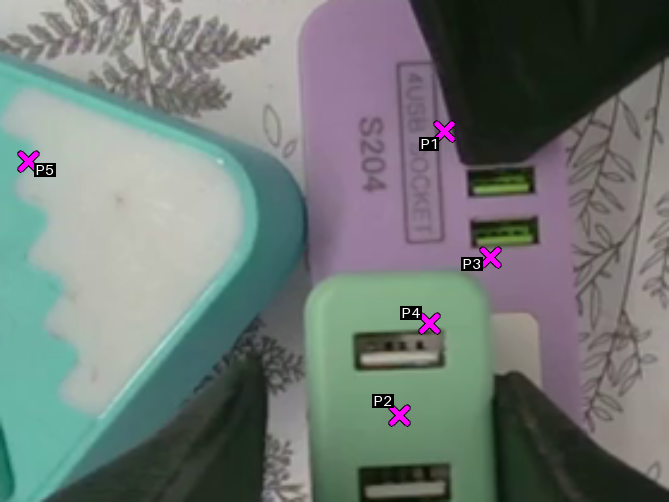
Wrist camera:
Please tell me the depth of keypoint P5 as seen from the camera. 6.6 in
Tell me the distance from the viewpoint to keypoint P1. 7.1 in
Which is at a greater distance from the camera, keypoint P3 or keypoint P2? keypoint P3
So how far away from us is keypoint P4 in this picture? 5.2 in
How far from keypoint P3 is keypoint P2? 2.2 in
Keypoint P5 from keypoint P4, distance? 3.1 in
